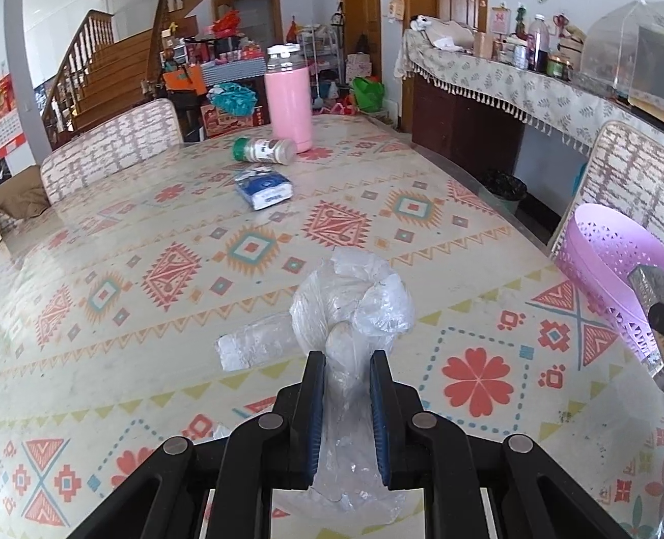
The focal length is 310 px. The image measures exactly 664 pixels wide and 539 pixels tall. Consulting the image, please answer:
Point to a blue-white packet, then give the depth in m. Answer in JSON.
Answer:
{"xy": [264, 189], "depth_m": 0.361}

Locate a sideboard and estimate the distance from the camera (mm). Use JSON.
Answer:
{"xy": [502, 78], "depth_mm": 900}

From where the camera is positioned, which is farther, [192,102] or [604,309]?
[192,102]

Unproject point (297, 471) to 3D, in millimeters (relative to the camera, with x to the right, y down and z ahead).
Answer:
(-8, 45, 59)

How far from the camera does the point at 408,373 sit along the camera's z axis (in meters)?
0.202

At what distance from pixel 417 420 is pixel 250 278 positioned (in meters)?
0.237

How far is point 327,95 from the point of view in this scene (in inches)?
136.03

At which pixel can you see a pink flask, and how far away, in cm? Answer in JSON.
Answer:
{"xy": [288, 98], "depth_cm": 42.8}

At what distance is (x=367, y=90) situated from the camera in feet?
8.538

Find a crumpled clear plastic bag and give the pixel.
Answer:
[350, 297]

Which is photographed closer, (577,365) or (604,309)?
(577,365)

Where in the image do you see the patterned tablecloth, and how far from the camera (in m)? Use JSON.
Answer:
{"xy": [146, 256], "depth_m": 0.328}

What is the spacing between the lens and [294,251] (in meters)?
0.308

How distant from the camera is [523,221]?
5.079 ft

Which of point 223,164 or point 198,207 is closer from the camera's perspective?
point 198,207

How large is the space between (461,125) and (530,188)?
0.641m

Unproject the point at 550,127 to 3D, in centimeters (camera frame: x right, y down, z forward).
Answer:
(73.1, -49.3, 79.3)

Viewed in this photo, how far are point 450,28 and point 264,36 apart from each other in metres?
3.794

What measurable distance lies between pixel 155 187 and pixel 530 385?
0.583 metres

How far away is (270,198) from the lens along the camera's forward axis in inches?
14.41

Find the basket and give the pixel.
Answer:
[604,256]

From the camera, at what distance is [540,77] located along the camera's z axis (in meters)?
0.735

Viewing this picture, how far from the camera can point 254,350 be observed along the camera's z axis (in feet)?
0.445
